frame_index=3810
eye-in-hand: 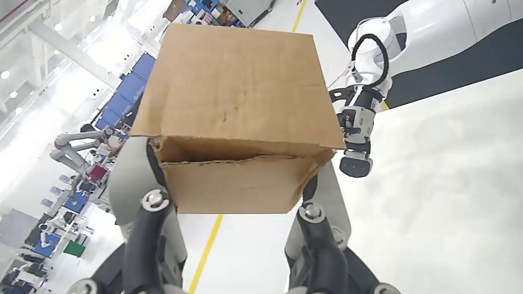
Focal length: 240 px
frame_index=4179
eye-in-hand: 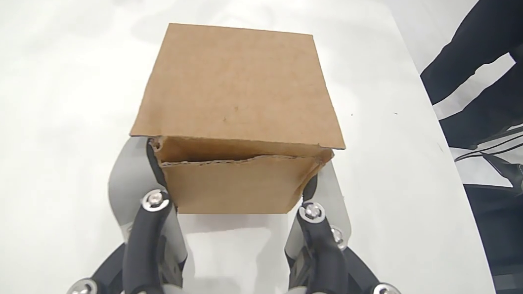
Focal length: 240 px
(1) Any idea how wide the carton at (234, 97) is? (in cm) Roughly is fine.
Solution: 8
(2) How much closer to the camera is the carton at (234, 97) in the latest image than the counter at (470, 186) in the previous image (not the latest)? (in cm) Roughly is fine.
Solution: 35
